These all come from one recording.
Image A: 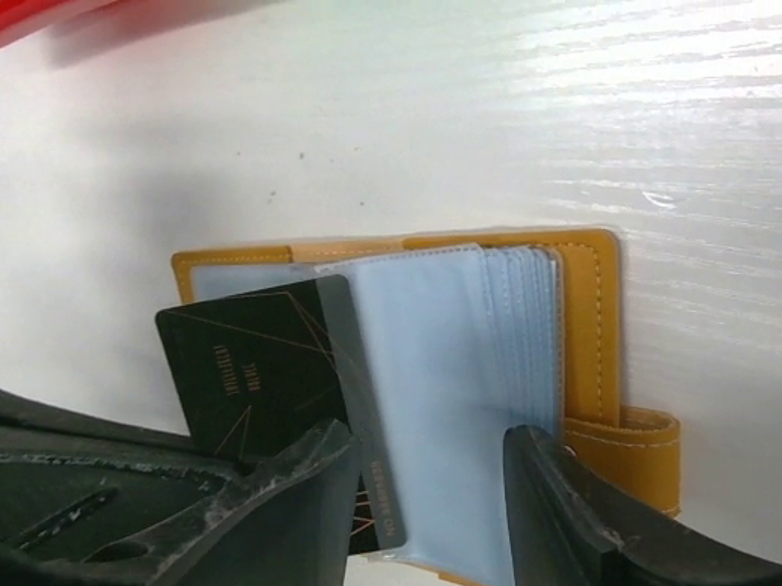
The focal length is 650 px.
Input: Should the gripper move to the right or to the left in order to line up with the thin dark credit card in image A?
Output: Left
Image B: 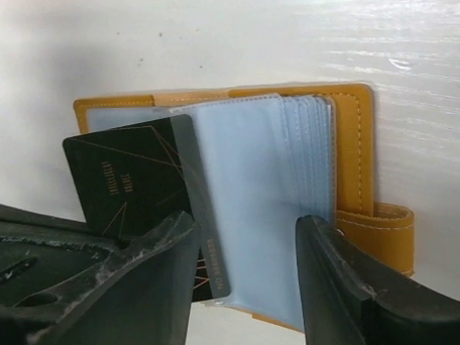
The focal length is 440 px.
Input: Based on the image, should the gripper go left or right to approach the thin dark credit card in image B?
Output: Left
